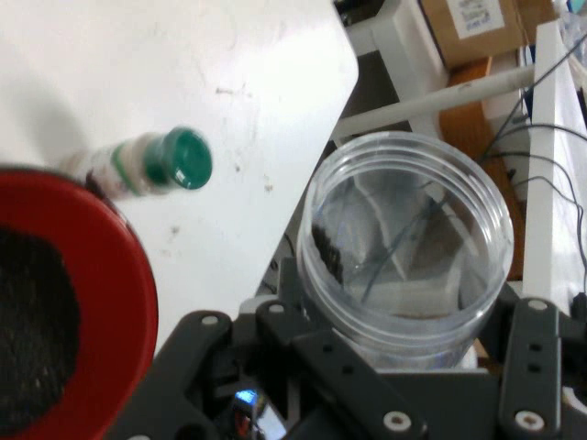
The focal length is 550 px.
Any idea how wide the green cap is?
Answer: 3.8 cm
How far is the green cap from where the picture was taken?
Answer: The depth is 30.9 cm.
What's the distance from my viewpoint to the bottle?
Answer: Estimated at 31.6 cm.
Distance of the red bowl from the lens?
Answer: Roughly 30.8 cm.
